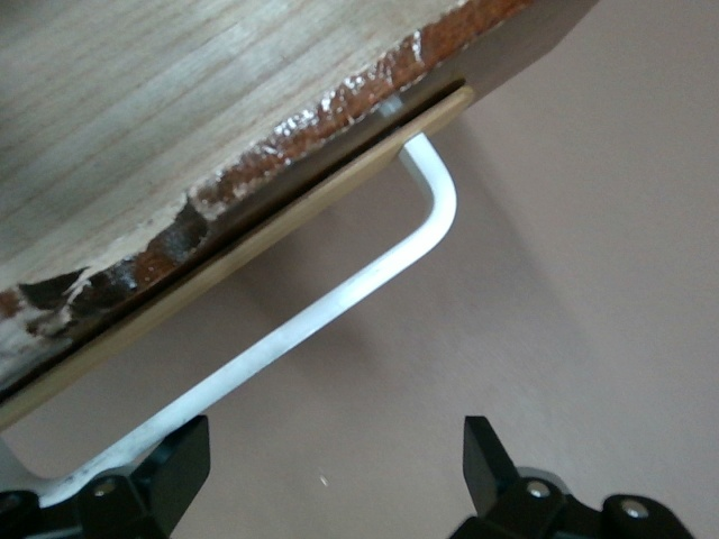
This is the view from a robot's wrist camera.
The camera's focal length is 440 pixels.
Prompt: Distance of the handle at <338, 297> from the lens? A rough figure will do. Reply in plain English.
Response: Depth: 13 cm.

Prompt: Pick the farther one: point <619, 153> or point <139, 110>. Reply in plain English.
Response: Point <619, 153> is further.

Prompt: distance from camera to point <198, 32>? A rough figure will do. Reply in plain English.
Response: I'd estimate 18 cm.

Prompt: How far does point <688, 80> lie from the point of view of this shot? A rough figure will do. Reply in plain English.
Response: Roughly 29 cm from the viewpoint.

Prompt: What's the straight distance from the handle at <338, 297> over to point <675, 72>? A rough figure will do. Reply in plain English.
Response: 30 cm or so.

Prompt: distance camera point <476, 180>
A rough figure will do. Reply in plain English.
Response: I'd estimate 28 cm.

Prompt: How far is point <139, 110> from point <619, 153>? A rough figure will do. Reply in plain English.
Response: About 28 cm, straight-line.

